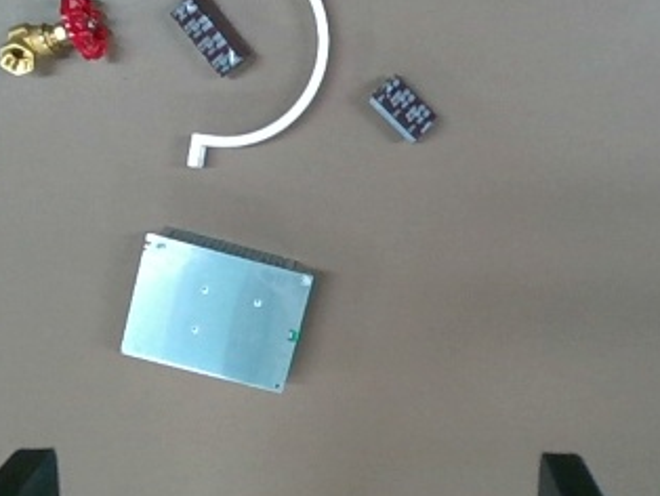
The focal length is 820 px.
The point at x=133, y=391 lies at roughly 688 millimetres from the camera.
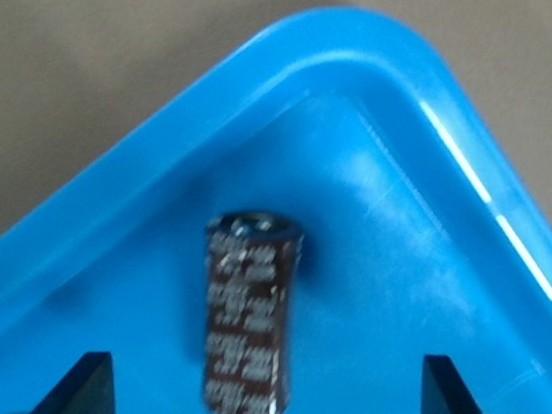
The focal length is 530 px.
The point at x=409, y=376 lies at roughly 194 millimetres from the camera.
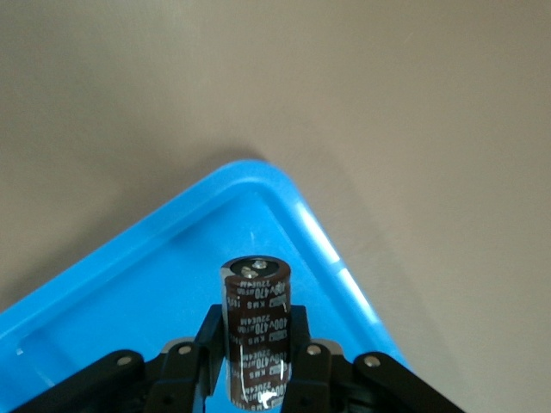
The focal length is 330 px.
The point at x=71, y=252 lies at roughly 237 millimetres from the camera.
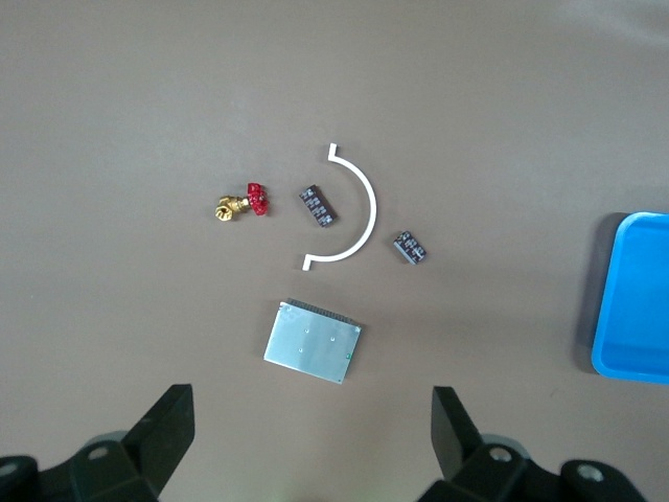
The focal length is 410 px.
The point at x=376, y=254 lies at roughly 649 millimetres from the camera.
